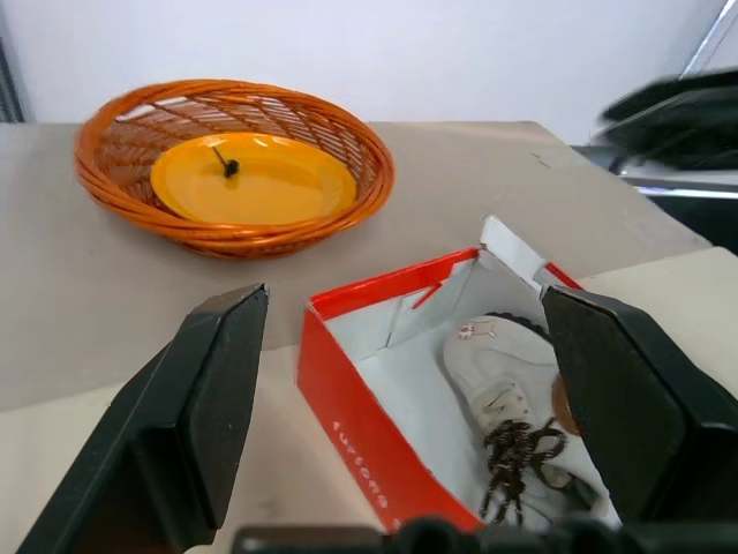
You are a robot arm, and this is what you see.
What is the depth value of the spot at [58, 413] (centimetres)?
The z-distance from the camera to the spot at [58, 413] is 26.2 centimetres.
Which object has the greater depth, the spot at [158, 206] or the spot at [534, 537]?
Looking at the spot at [158, 206] and the spot at [534, 537], the one further back is the spot at [158, 206].
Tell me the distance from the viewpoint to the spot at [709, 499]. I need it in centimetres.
From the lens, the spot at [709, 499] is about 6.2 centimetres away.
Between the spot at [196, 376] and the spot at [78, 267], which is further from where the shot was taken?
Of the two, the spot at [78, 267] and the spot at [196, 376], the farther is the spot at [78, 267].
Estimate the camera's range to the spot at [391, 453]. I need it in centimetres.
The estimated depth of the spot at [391, 453] from the camera is 22.3 centimetres.
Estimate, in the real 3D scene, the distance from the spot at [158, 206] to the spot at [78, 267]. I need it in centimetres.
From the spot at [158, 206] to the spot at [78, 267] it is 7.8 centimetres.
